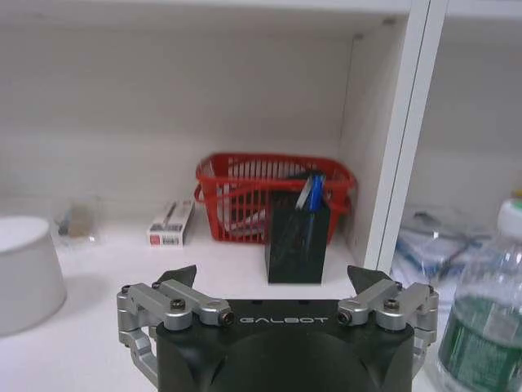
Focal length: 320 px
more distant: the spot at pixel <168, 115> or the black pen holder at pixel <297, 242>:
the spot at pixel <168, 115>
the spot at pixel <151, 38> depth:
56.7 centimetres
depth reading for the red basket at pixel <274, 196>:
44.1 centimetres
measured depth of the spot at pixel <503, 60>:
56.5 centimetres
